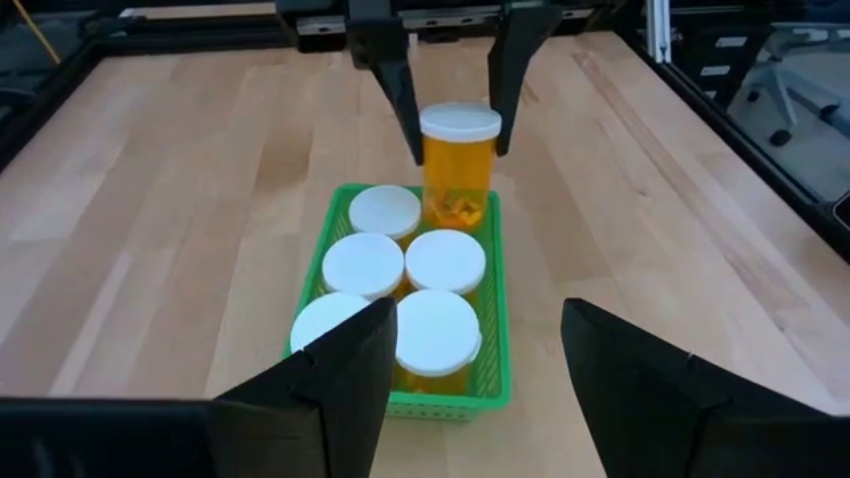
(1) Width of the pill bottle @ (461, 125) please. Report lengths in mm. Use a full sentence.
Solution: Width-wise, the pill bottle @ (461, 125) comes in at 39 millimetres.
(2) The pill bottle @ (461, 125) length? Report lengths in mm. Use a full sentence.
Solution: Along its longest axis, the pill bottle @ (461, 125) measures 74 millimetres.
(3) the depth at the pill bottle @ (461, 125)? Report lengths in mm. Use a full sentence.
Solution: In camera coordinates, the pill bottle @ (461, 125) has a depth of 231 millimetres.
(4) How far apart, point to point, are the green basket @ (420, 405) and the pill bottle @ (461, 125)? Report lengths in mm. Use a full sentence.
Solution: Measured point to point, the green basket @ (420, 405) and the pill bottle @ (461, 125) are 145 millimetres apart.
